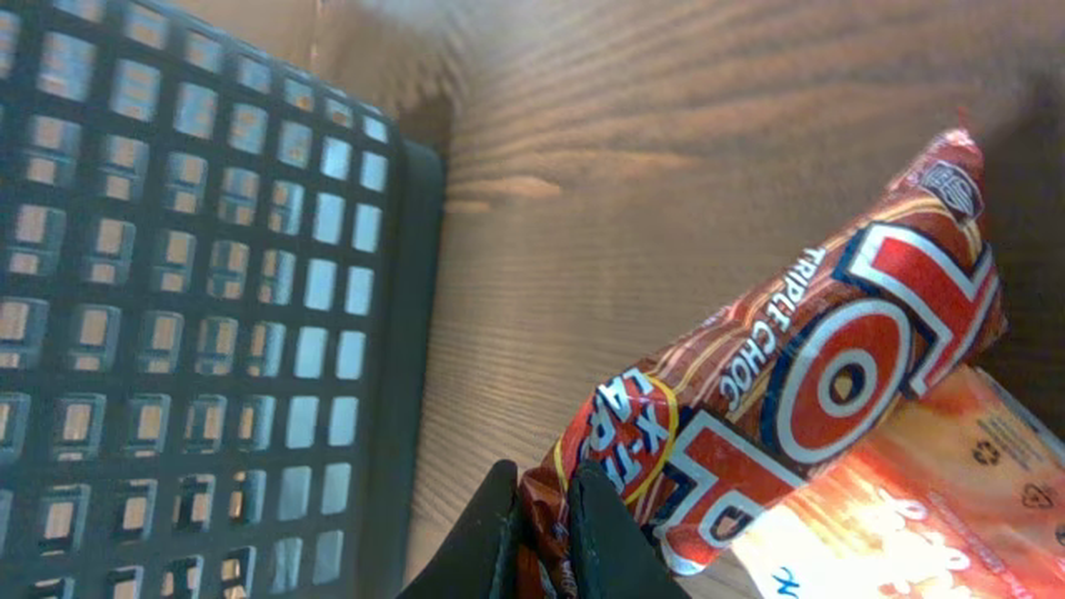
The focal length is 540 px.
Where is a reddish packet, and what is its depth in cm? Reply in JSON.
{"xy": [729, 415], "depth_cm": 7.9}
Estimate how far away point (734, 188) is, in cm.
18.5
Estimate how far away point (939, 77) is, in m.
0.141
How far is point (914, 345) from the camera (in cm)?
8.7
